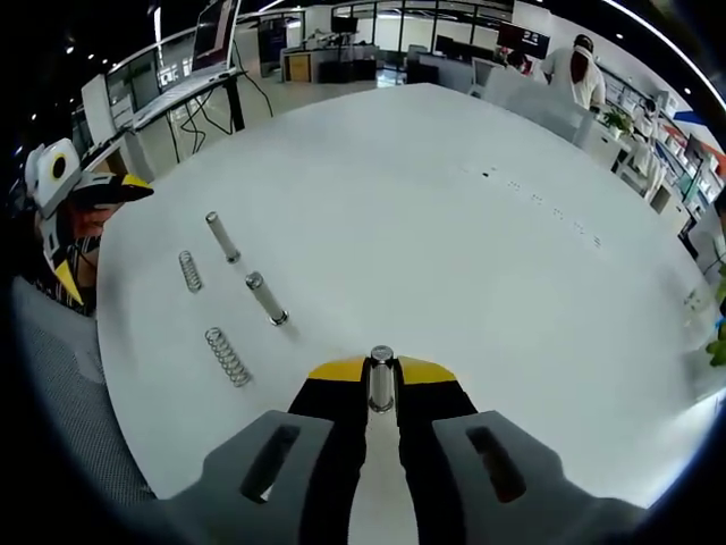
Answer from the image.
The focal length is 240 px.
Identify whichever of the point at (x=500, y=376) and the point at (x=488, y=143) lies farther from the camera. Return JSON.

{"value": "point at (x=488, y=143)"}

Along the viewing direction, how far away is the point at (x=266, y=244) (cm)? Return JSON.

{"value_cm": 24.9}

How far from the point at (x=500, y=376) is the point at (x=266, y=244) (cm)? Return JSON.

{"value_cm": 26.6}

how far away is the point at (x=313, y=304) from the camera in this shot
Report lengths in cm. Return JSON.

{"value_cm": 20.4}

please estimate depth for the point at (x=542, y=334)
Report lengths in cm. Return JSON.

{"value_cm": 18.7}

Report the depth value at the point at (x=365, y=296). Report lengths in cm. Return JSON.

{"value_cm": 21.3}

What's the distance from my viewpoint to the point at (x=555, y=182) (cm)? Return JSON.

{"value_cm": 41.5}

